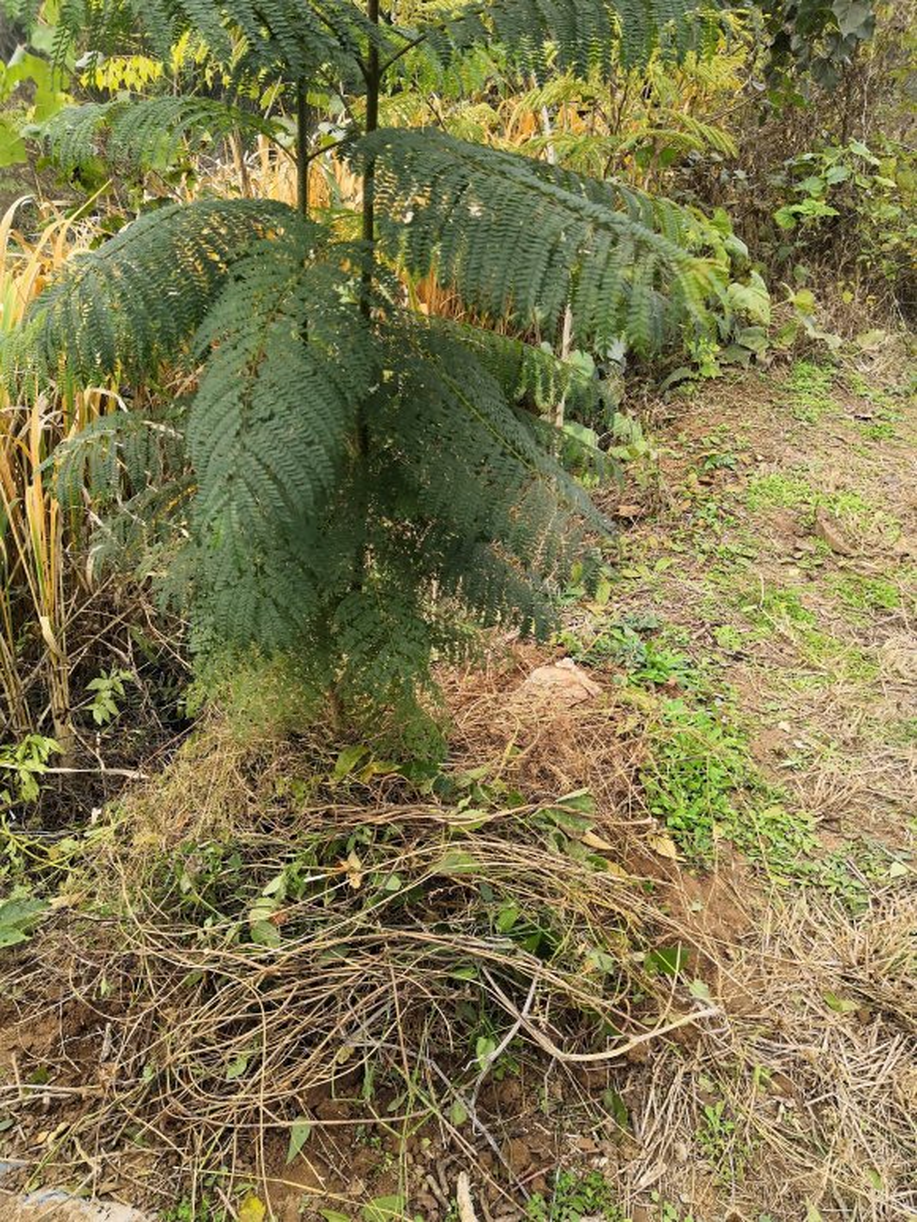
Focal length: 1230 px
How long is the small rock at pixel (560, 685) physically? 0.18 m
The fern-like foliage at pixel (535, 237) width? 0.20 m
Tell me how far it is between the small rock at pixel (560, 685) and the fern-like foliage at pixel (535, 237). 1.37 m
